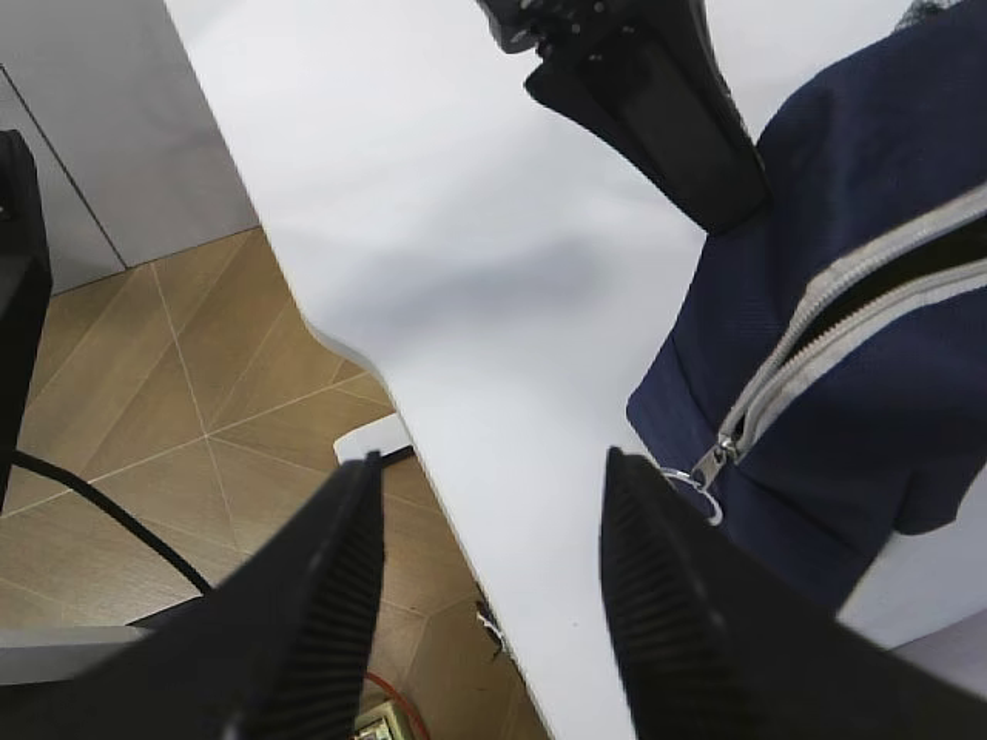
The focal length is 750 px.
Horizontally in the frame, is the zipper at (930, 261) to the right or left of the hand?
right
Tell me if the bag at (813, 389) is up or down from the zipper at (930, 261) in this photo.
down
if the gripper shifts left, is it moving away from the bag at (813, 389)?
yes
